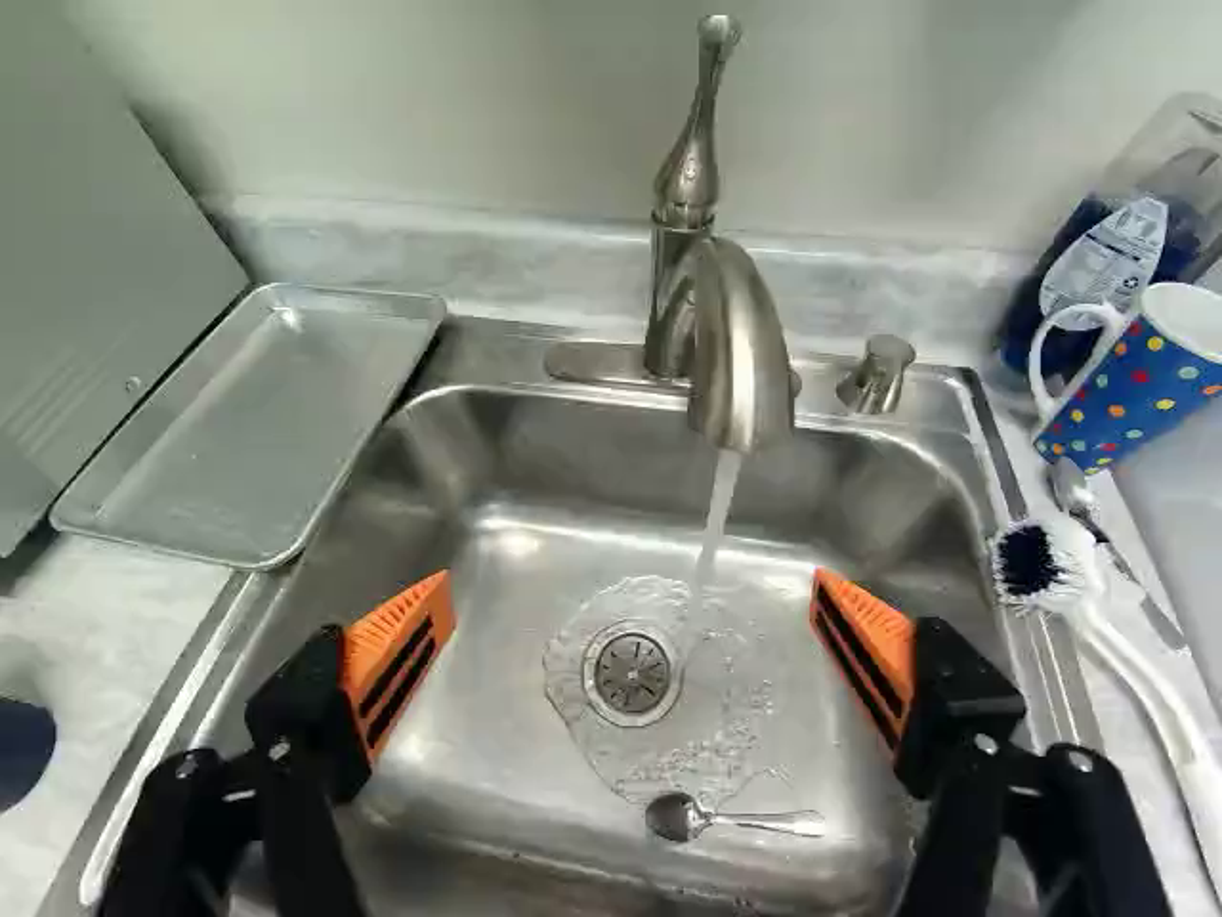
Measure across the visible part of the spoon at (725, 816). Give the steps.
True size ≈ 16.9 cm
Endpoints: (646, 816), (821, 816)
Size in the image = 821 − 646 = 175 px
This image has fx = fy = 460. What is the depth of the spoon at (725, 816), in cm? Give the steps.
Depth = focal length × true size / size in the image = 460 × 16.9 / 175 = 44.4 cm
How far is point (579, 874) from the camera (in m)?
0.405
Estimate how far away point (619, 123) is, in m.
0.392
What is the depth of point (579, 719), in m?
0.497
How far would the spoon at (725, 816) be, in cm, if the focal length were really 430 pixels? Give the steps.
Depth = focal length × true size / size in the image = 430 × 16.9 / 175 = 41.5 cm
